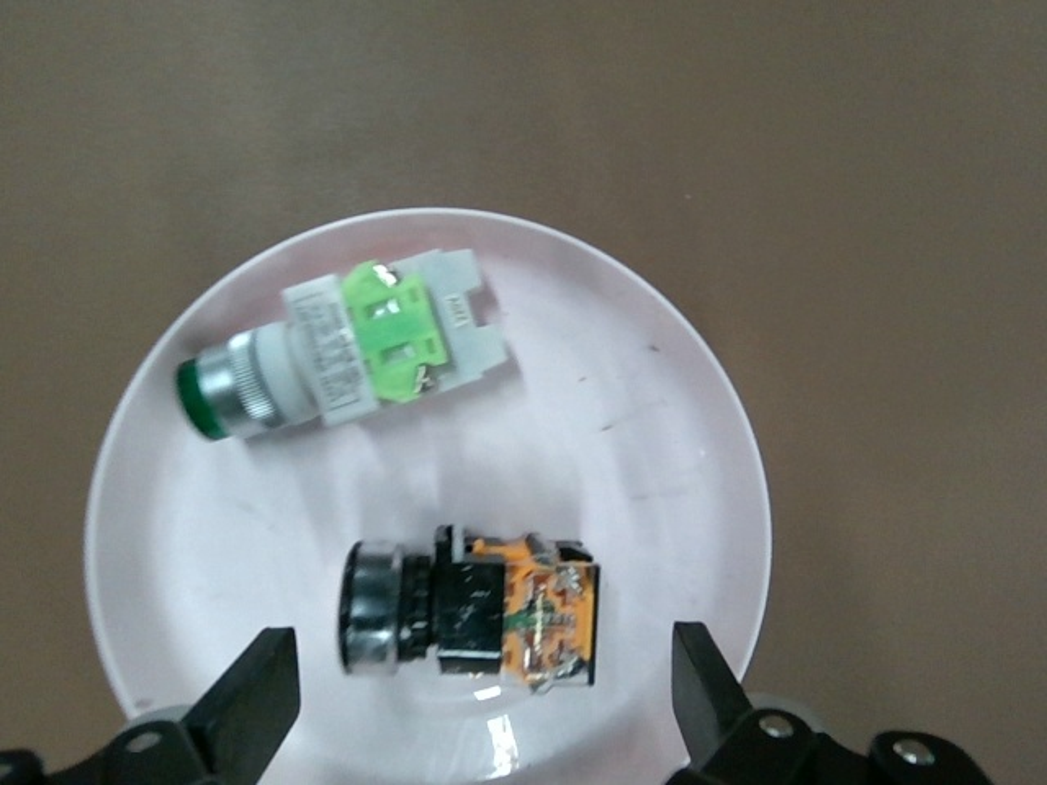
### Would the green-and-white switch located at 352,350 go between two walls 20 millimeters apart? Answer yes or no.
no

### Please estimate the real-world length of the green-and-white switch located at 352,350, taking its longest visible dimension. Use mm.
76 millimeters

### which one is more distant the green-and-white switch located at 352,350 or the pink plate located at 687,411
the pink plate

### Please determine how far apart the pink plate located at 687,411 and the orange switch located at 476,610 are. Use mm.
83 millimeters

### the depth at the orange switch located at 476,610, in mm?
162 millimeters

